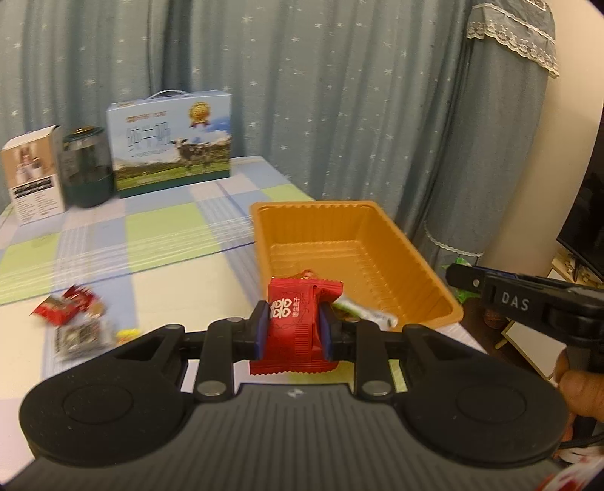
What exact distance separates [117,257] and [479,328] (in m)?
1.649

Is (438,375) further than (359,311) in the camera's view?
No

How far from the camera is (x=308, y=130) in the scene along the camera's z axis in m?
0.908

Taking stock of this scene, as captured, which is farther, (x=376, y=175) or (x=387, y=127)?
(x=376, y=175)

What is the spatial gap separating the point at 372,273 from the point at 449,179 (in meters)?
0.966

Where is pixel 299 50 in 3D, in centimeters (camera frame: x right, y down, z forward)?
(1.5, -58.1, 73.3)

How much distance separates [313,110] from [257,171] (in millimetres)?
346

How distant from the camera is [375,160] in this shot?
113.1 centimetres

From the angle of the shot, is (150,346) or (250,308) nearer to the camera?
(150,346)

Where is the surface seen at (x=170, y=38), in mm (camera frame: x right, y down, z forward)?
(-342, -553, 575)

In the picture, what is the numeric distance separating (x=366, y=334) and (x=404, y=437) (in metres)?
0.049

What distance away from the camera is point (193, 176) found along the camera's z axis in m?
0.607

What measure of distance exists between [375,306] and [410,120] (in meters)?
0.943

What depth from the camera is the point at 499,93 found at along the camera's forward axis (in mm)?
779

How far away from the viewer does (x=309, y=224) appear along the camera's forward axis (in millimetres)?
455

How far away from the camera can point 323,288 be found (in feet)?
0.494

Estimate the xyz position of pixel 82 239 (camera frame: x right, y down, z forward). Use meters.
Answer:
(-0.387, 0.001, 0.407)

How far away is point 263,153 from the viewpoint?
883 mm

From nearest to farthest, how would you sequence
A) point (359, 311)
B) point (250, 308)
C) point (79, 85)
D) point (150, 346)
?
point (150, 346) < point (359, 311) < point (250, 308) < point (79, 85)

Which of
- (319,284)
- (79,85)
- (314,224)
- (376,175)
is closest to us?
(319,284)

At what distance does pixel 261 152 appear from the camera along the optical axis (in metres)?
0.870

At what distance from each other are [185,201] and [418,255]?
44.7 cm

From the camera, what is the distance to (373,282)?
1.323ft
